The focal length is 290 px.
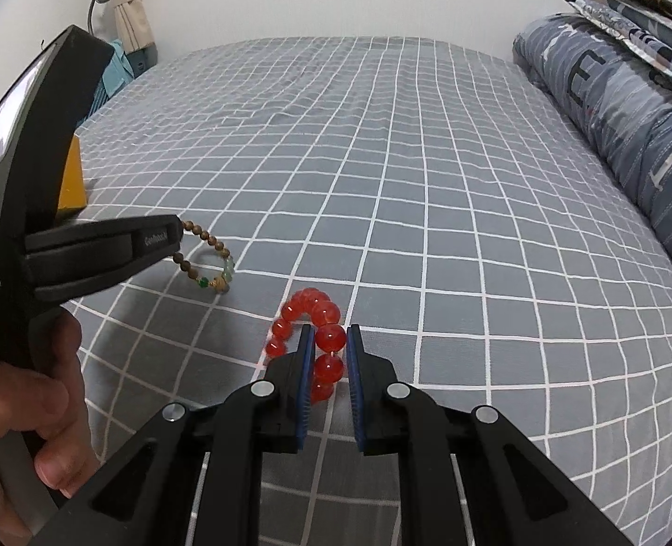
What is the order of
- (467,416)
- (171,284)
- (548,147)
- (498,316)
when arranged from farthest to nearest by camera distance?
(548,147) > (171,284) > (498,316) > (467,416)

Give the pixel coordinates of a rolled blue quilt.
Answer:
(629, 98)

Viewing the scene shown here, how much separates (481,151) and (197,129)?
1.553 ft

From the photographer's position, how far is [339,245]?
0.779 ft

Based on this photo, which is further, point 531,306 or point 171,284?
point 171,284

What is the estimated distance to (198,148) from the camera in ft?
1.227

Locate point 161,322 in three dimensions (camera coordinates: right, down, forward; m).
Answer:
(-0.132, 0.039, 0.188)

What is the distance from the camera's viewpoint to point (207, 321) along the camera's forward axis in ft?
0.627

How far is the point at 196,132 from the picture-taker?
42.2 cm

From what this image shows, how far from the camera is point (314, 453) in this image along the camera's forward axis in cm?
13.7

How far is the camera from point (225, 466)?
0.046 m

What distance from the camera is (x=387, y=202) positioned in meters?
0.276

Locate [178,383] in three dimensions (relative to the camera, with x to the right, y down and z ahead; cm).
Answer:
(-10.3, 7.3, 15.9)

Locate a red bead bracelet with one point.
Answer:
[325, 328]

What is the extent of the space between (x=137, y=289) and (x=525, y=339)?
314mm

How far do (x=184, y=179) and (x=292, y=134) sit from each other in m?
0.168

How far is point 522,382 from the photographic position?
15.5cm

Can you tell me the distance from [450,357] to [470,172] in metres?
0.254

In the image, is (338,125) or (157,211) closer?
(157,211)
